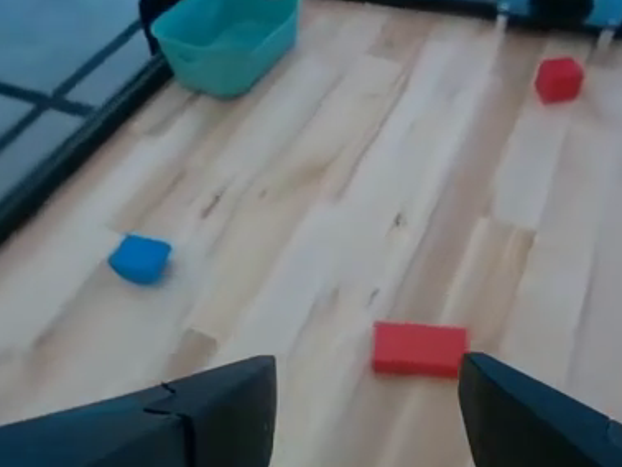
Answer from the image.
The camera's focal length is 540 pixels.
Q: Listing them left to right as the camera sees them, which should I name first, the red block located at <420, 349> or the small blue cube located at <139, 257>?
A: the small blue cube
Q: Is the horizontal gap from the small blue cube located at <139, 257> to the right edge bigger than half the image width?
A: yes
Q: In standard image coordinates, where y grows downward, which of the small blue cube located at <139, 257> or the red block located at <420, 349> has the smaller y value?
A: the small blue cube
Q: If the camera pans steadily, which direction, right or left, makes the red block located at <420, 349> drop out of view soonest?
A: left
